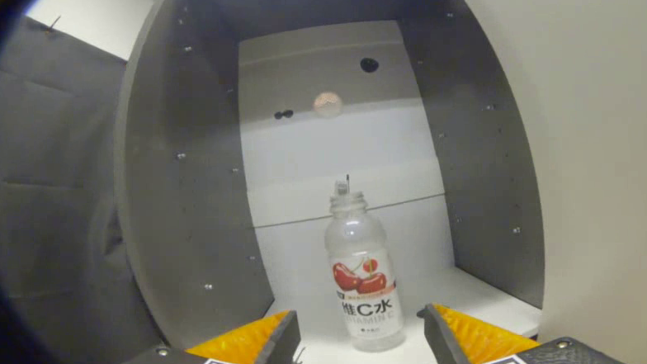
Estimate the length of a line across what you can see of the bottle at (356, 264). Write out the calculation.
Real size ≈ 5.8 cm
Edges: (331, 270), (389, 258)
Apparent size = √((389 − 331)² + (270 − 258)²) = 59 px
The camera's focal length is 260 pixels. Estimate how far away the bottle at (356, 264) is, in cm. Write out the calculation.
Depth = focal length × real size ÷ apparent size = 260 × 5.8 ÷ 59 = 25.6 cm
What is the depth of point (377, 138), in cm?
49.7
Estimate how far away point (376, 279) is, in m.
0.240
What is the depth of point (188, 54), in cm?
26.8
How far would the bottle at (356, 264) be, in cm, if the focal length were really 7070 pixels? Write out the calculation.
Depth = focal length × real size ÷ apparent size = 7070 × 5.8 ÷ 59 = 695.0 cm
